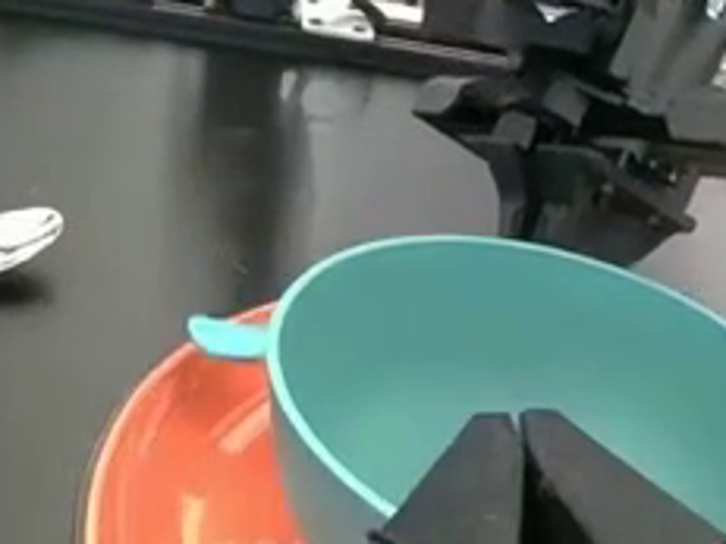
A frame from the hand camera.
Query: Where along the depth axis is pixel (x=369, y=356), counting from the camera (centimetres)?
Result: 29.6 cm
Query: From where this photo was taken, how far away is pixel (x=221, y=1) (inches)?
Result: 26.8 in
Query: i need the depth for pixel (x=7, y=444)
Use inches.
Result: 12.5 in
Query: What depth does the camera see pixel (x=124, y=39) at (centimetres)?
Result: 64.4 cm
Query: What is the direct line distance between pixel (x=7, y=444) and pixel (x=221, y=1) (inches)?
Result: 17.0 in
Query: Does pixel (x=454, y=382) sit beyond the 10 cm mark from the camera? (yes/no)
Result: yes
